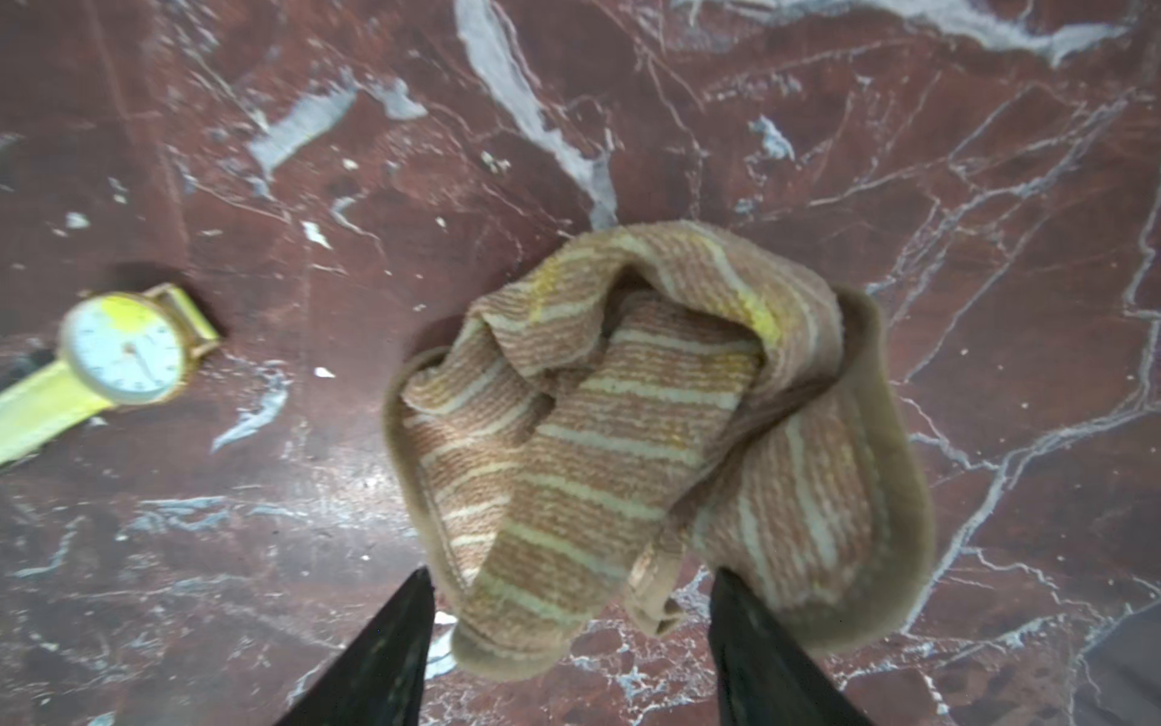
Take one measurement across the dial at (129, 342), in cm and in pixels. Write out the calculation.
Real size ≈ 2.8 cm
Edge pixels: (95, 383), (157, 310)
Apparent size = sqrt((157 - 95)^2 + (383 - 310)^2) = 96 px
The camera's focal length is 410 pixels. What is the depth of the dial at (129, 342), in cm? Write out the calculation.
Distance from the camera = focal length * real size / apparent size = 410 * 2.8 / 96 = 12.0 cm
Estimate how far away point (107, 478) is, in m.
0.138
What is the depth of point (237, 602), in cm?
15.4
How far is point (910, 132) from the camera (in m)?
0.121
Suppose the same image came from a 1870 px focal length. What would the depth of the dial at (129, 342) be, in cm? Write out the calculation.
Distance from the camera = focal length * real size / apparent size = 1870 * 2.8 / 96 = 54.5 cm
